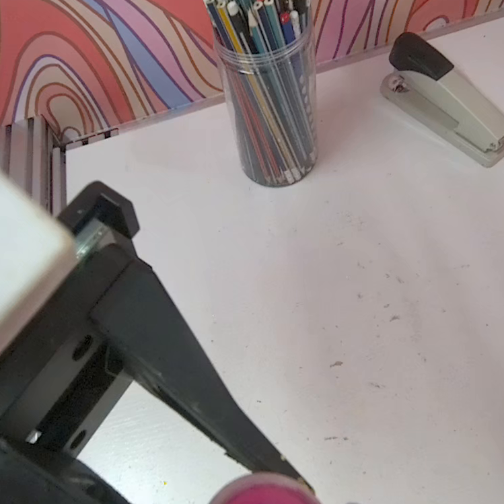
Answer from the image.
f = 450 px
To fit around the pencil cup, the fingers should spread 7.7 centimetres.
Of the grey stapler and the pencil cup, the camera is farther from the grey stapler.
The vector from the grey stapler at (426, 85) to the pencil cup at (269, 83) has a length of 18.5 centimetres.
